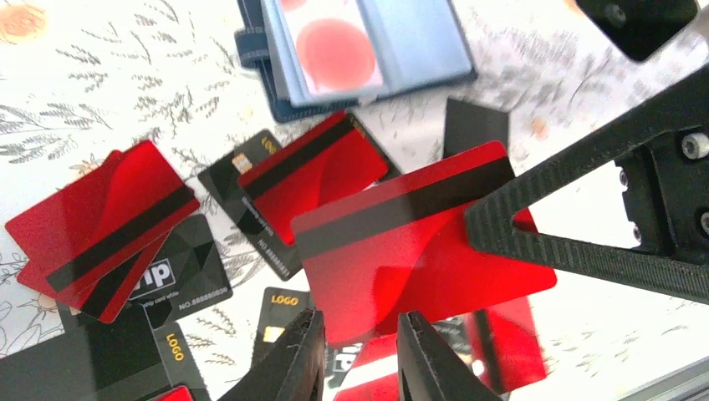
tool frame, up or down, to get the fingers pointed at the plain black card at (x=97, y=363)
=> down
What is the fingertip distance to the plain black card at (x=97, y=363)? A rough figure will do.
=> approximately 18 cm
